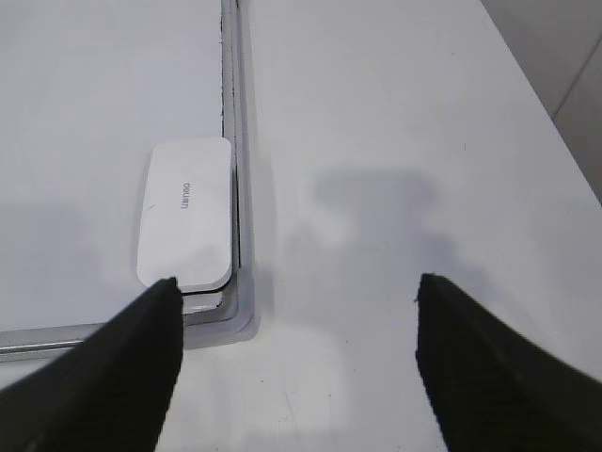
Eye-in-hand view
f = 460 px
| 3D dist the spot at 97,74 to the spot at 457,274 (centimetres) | 38.1 |
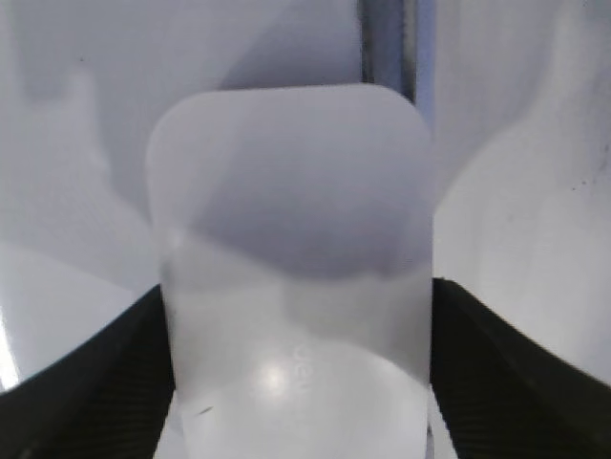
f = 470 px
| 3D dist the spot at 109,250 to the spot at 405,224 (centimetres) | 9.2 |
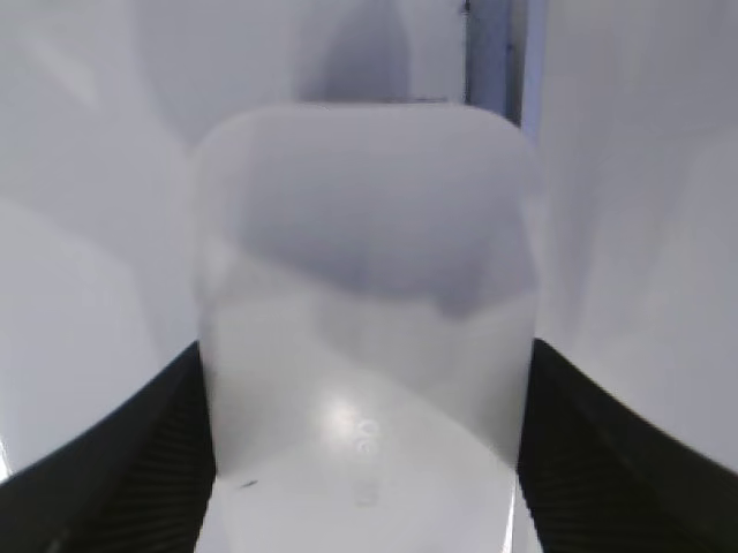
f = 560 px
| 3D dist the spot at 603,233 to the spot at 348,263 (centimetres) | 10.2 |
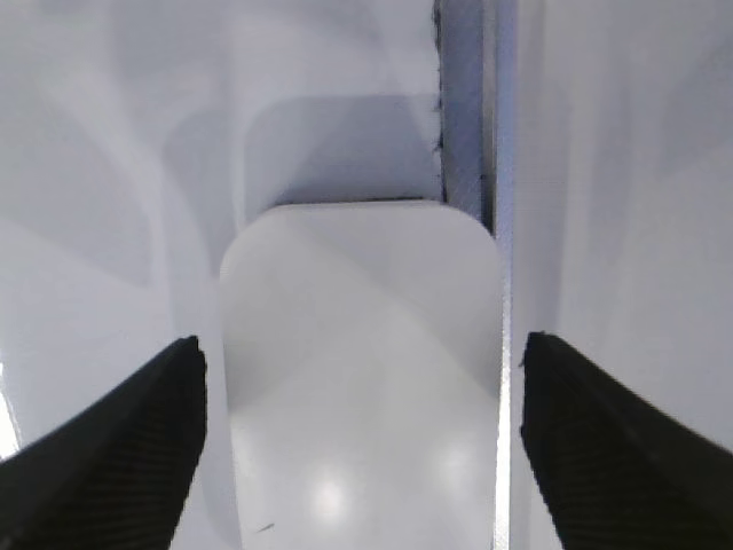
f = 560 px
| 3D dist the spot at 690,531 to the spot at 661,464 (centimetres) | 1.0 |
